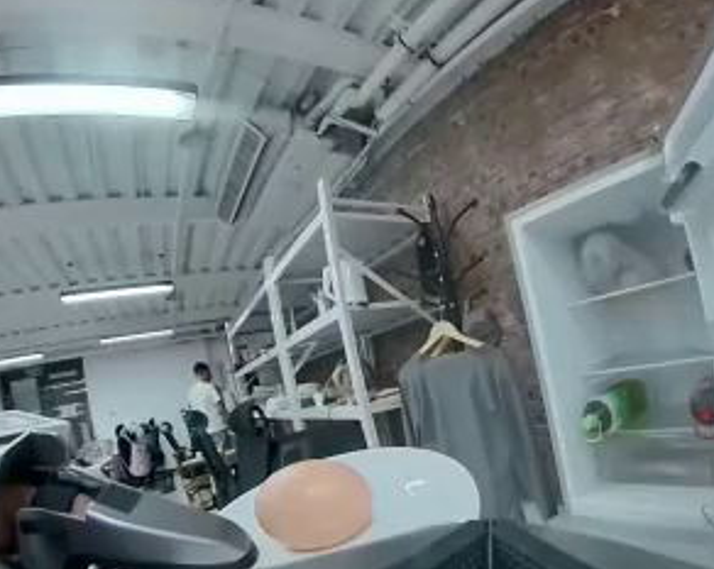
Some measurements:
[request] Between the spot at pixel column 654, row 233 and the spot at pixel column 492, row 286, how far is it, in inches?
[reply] 35.0 in
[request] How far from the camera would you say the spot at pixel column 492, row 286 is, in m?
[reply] 1.704 m
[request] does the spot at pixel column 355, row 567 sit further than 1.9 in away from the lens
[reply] yes
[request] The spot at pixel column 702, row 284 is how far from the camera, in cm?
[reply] 40.9 cm
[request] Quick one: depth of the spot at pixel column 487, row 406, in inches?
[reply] 43.6 in
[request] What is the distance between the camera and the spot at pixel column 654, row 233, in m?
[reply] 0.860 m
